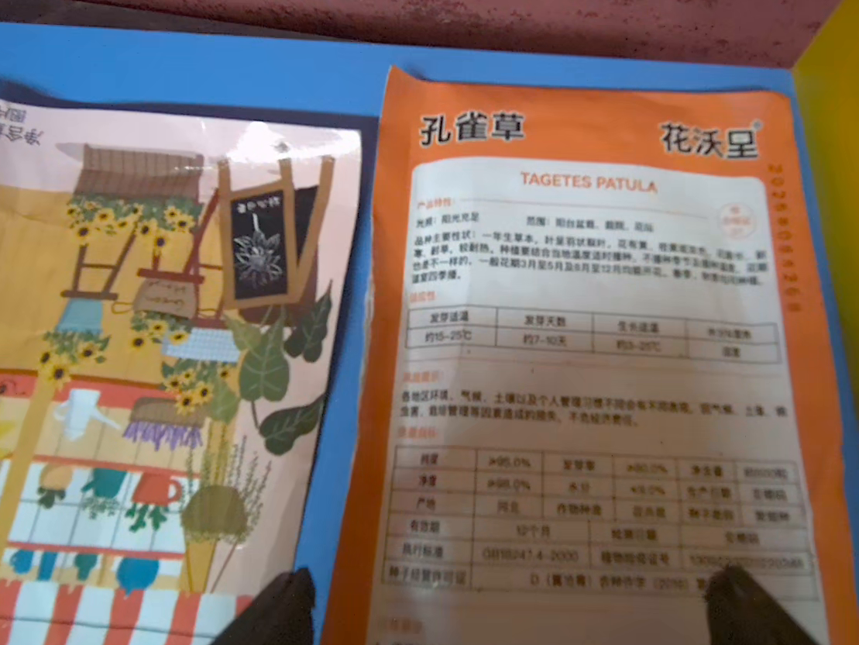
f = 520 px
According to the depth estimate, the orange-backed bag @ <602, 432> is 5 in from the camera.
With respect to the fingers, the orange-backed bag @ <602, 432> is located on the right.
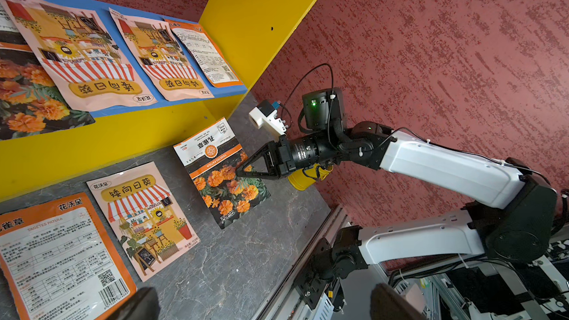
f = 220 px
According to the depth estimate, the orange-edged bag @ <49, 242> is 11 in from the camera.
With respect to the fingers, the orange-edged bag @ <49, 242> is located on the left.
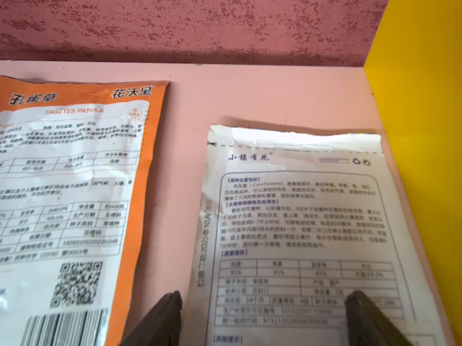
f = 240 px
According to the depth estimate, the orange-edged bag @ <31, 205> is 5 in from the camera.
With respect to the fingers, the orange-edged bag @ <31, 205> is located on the left.
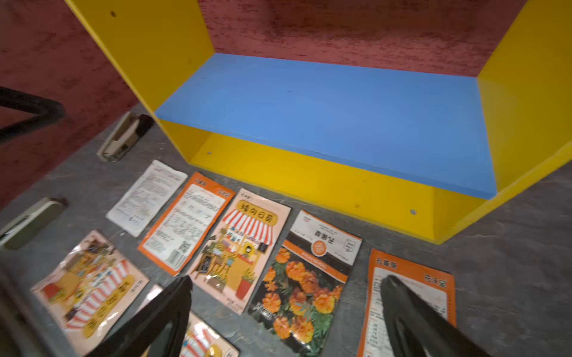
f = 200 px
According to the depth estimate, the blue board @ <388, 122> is 11 in from the camera.
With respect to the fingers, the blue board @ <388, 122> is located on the right.
